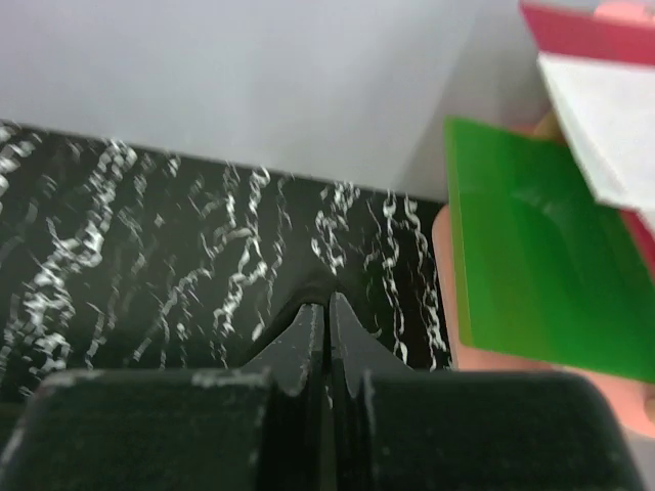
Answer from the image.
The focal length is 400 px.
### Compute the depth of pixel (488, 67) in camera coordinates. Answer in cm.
approximately 48.6 cm

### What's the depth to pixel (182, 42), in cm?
approximately 47.3 cm

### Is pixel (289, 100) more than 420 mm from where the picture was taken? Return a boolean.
true

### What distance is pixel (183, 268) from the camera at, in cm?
approximately 53.2 cm

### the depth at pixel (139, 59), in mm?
approximately 495 mm

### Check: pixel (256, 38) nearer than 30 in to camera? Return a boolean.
true

